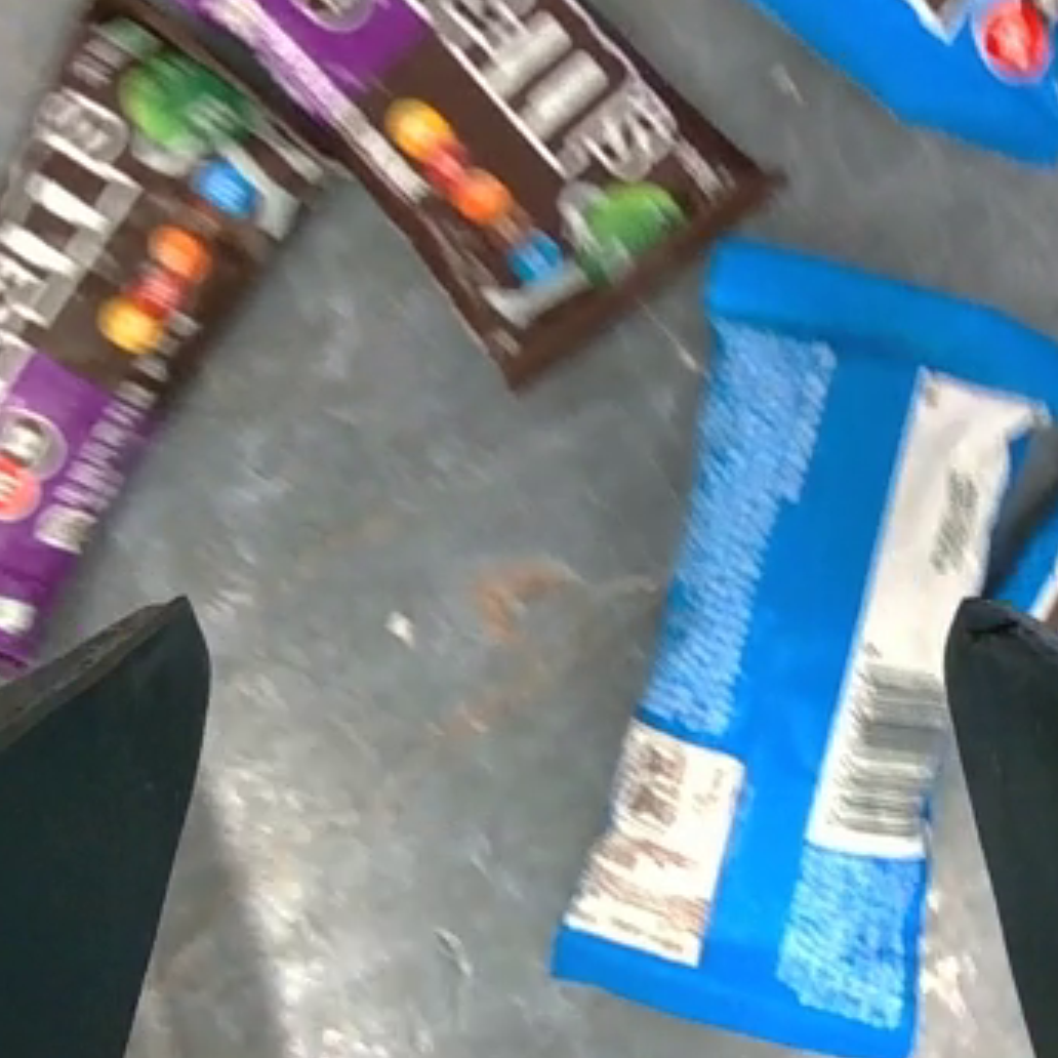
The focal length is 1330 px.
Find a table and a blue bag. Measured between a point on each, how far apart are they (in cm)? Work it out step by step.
Table: pixel (429, 570), depth ≈ 24.8 cm
Blue bag: pixel (819, 632), depth ≈ 21.9 cm
Gap in the image plane ≈ 6.8 cm
Depth gap = 24.8 − 21.9 = 2.9 cm
Distance = √(gap in the image plane² + depth gap²) = √(6.8² + 2.9²) = 7.4 cm
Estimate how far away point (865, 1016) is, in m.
0.225
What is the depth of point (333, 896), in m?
0.250
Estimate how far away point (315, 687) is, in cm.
25.0
